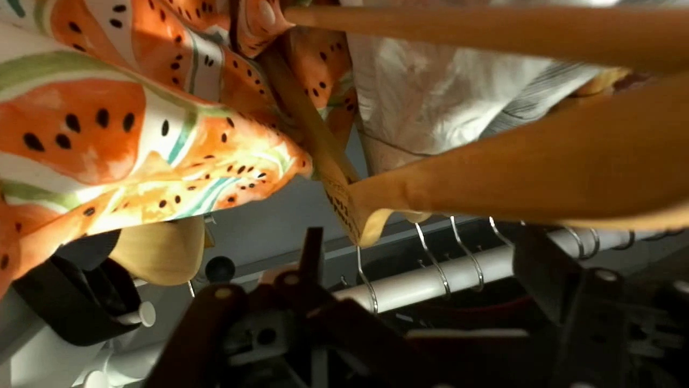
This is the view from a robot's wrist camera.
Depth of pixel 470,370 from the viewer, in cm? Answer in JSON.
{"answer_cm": 8.3}
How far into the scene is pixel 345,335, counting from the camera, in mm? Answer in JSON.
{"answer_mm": 86}
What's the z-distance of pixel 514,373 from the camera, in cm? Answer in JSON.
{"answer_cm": 8.3}
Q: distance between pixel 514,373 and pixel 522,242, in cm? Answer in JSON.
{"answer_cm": 8.1}
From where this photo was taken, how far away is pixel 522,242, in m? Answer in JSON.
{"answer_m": 0.154}
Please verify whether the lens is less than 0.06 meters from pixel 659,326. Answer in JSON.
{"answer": false}
